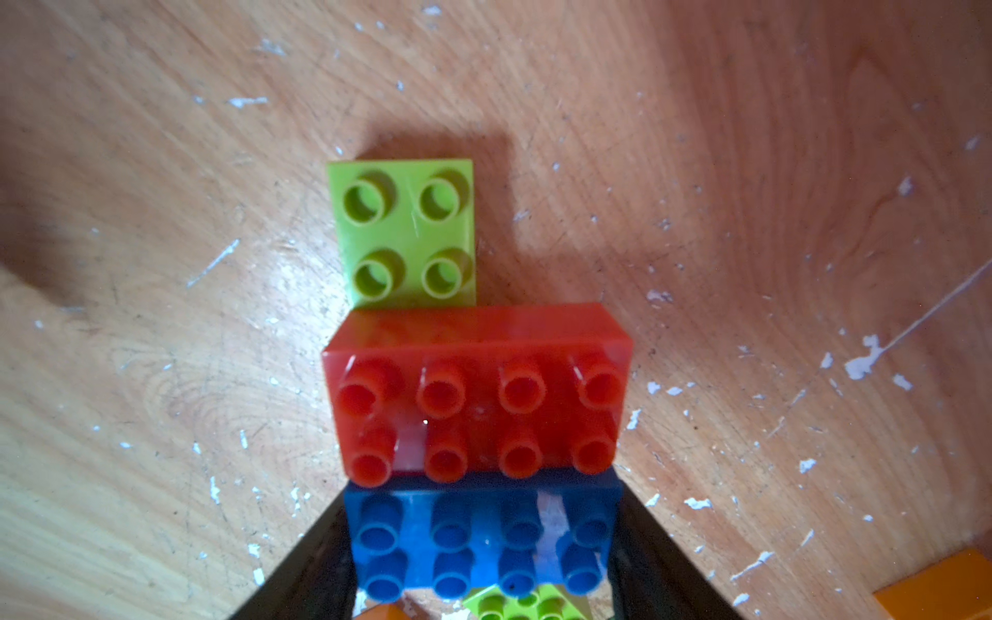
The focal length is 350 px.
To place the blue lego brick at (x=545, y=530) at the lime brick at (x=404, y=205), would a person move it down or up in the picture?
Up.
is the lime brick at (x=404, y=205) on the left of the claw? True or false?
True.
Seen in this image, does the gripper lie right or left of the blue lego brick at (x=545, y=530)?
Left.
